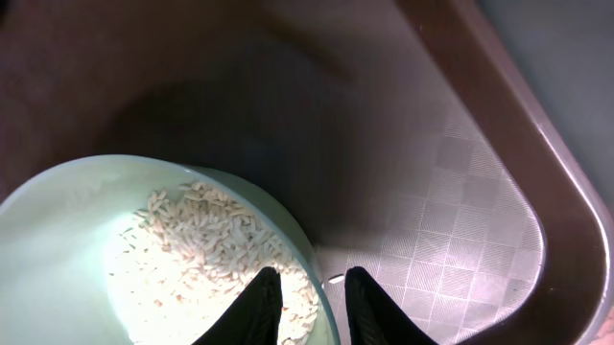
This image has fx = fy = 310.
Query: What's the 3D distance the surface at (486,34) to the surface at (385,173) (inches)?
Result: 2.2 inches
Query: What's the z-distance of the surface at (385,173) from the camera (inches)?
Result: 4.7 inches
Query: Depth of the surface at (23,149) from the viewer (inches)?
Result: 5.5 inches
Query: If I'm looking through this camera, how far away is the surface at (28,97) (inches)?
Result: 5.3 inches
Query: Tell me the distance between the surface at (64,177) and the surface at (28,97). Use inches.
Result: 2.8 inches
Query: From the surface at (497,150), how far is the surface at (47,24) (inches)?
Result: 7.3 inches
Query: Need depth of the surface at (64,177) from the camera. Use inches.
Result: 3.7 inches
